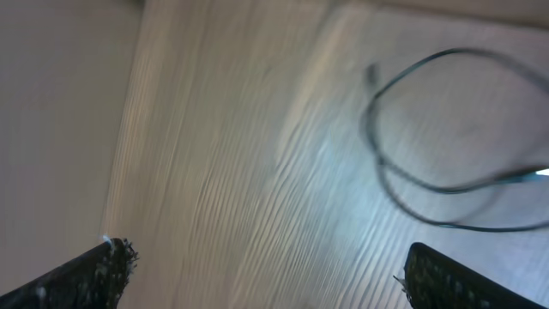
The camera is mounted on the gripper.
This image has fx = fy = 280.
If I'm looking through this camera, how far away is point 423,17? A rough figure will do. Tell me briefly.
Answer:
I'd say 13 inches.
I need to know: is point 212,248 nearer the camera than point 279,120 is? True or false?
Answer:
False.
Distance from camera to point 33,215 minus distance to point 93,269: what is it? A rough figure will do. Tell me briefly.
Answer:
17 inches.
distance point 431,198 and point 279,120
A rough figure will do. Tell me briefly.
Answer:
I get 9 inches.
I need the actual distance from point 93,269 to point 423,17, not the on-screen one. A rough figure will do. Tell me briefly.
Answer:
Somewhere around 16 inches.
